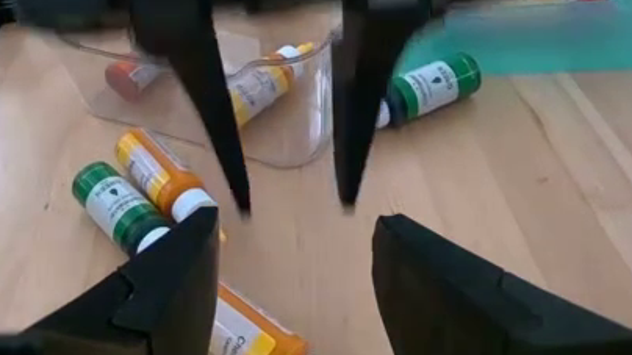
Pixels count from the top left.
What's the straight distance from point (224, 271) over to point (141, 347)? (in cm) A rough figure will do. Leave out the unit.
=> 28
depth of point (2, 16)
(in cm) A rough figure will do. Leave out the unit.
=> 55
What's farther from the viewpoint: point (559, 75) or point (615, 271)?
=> point (559, 75)
